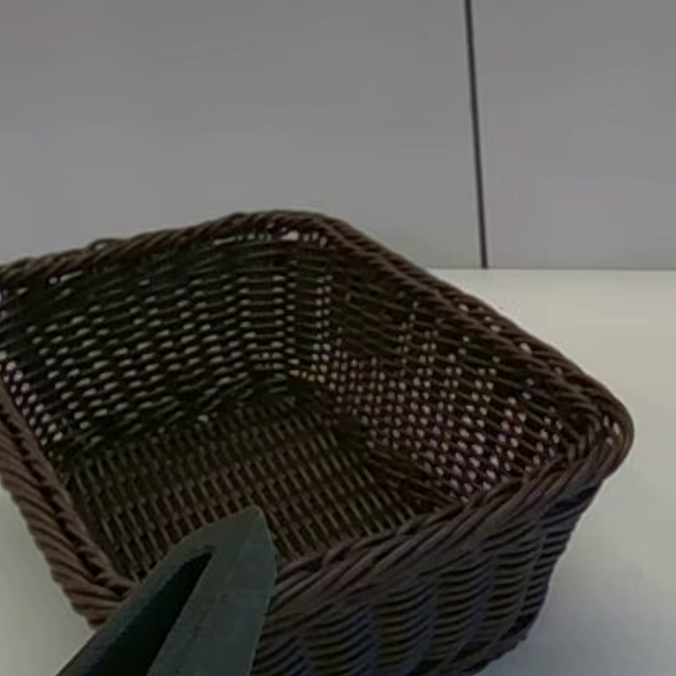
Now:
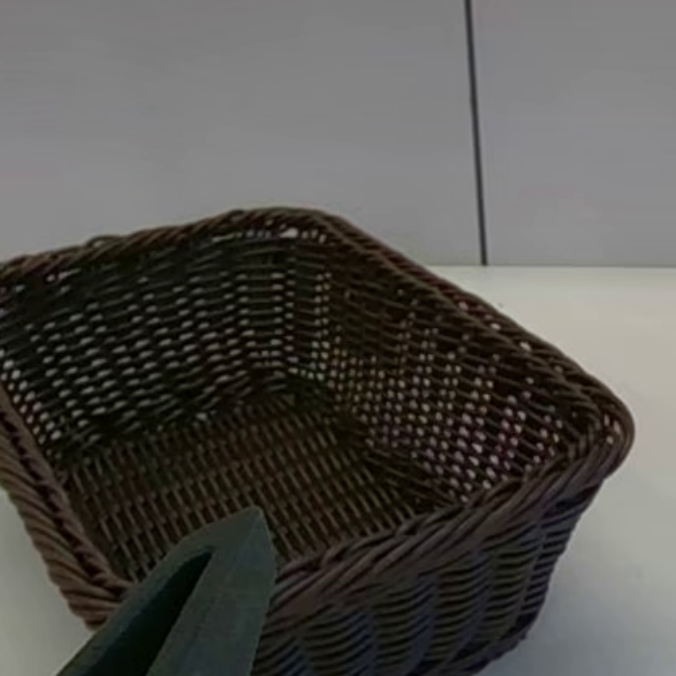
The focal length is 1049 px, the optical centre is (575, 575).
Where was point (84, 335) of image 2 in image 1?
[86, 337]
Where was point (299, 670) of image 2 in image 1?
[300, 670]
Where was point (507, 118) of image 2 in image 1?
[507, 121]
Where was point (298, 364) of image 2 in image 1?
[299, 366]
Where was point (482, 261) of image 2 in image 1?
[483, 263]
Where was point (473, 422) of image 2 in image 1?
[473, 424]
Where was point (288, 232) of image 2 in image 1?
[289, 234]
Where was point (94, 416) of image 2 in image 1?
[96, 418]
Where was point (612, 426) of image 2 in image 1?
[611, 427]
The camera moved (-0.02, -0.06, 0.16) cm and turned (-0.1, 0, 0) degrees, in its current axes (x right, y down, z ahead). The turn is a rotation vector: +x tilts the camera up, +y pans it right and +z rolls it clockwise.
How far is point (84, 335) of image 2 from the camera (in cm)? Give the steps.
In image 1: (86, 337)
Lens distortion: small
Corrected for the turn = (86, 337) rotated by (0.1, 0, 0) degrees = (86, 335)
Shift in x = 86 - 84 = 2 px, too small to triangulate
Depth ≈ 49.4 cm
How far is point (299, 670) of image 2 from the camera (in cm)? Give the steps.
In image 1: (300, 670)
Lens distortion: small
Corrected for the turn = (300, 670) rotated by (0.1, 0, 0) degrees = (300, 668)
Shift in y = 668 - 670 = -2 px, too small to triangulate
Depth ≈ 33.5 cm
